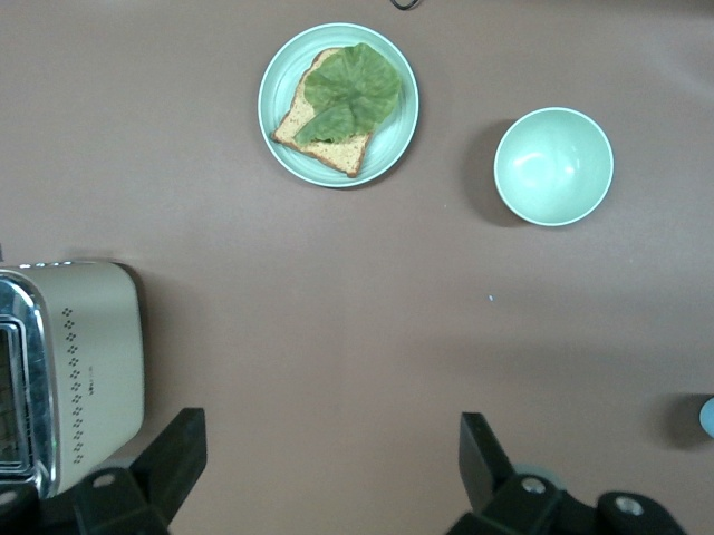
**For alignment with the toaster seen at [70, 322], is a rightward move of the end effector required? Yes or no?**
No.

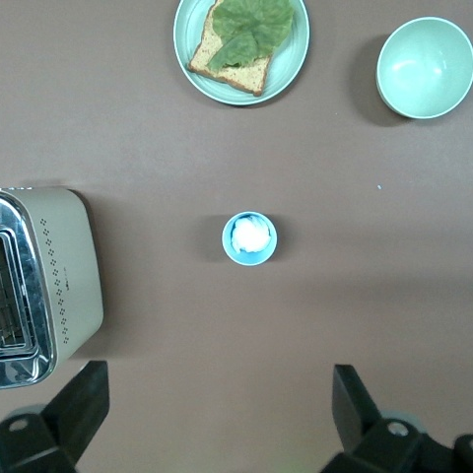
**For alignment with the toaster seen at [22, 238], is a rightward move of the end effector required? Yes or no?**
No.

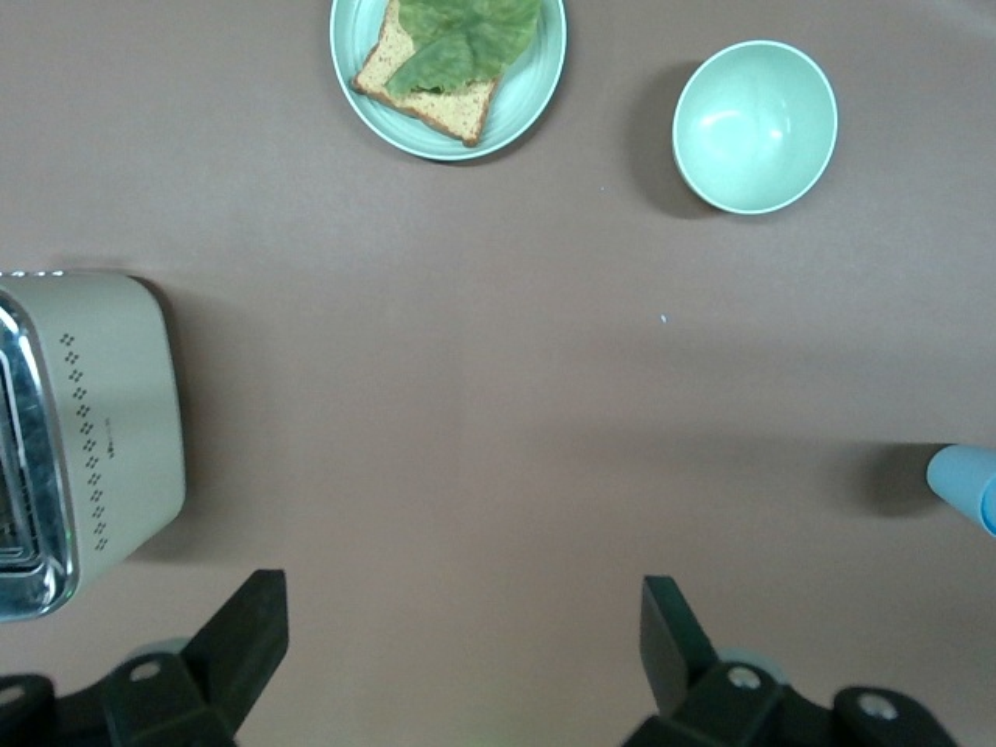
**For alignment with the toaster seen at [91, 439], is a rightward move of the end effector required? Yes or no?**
No.

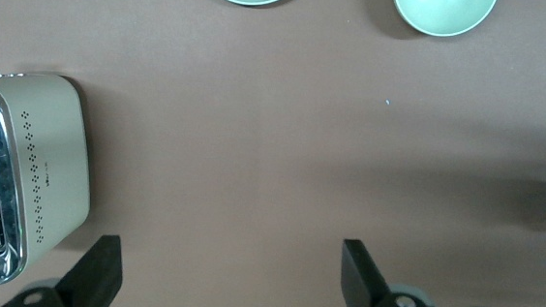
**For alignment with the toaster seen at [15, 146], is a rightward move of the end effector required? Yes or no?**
No.

